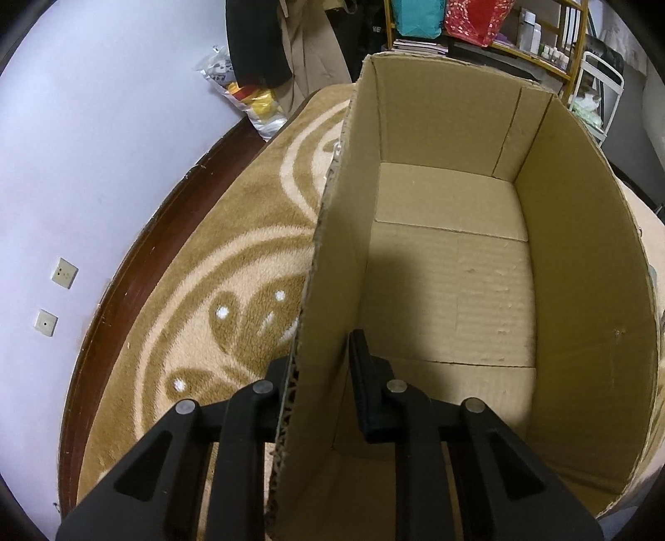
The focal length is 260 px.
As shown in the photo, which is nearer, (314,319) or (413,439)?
(413,439)

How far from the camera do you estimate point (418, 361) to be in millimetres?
147

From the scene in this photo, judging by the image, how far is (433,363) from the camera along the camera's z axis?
0.144 meters

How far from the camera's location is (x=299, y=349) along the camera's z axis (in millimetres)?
65

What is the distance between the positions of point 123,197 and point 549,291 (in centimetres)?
104.7

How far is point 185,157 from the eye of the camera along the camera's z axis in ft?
2.672

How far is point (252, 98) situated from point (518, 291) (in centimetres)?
96.8

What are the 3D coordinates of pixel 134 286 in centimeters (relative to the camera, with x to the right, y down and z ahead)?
(-75.5, 5.5, 78.9)

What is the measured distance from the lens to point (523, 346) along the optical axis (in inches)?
5.28

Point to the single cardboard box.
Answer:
(582, 257)

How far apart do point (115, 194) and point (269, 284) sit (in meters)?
0.838

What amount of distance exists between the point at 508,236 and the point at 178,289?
0.298 meters

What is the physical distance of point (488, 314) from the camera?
0.149m

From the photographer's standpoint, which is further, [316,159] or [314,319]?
[316,159]

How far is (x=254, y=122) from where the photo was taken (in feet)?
2.894

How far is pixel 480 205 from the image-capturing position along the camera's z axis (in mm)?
183

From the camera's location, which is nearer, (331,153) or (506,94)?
(506,94)

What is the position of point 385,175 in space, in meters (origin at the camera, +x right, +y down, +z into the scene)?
(0.050, -0.085, 0.211)
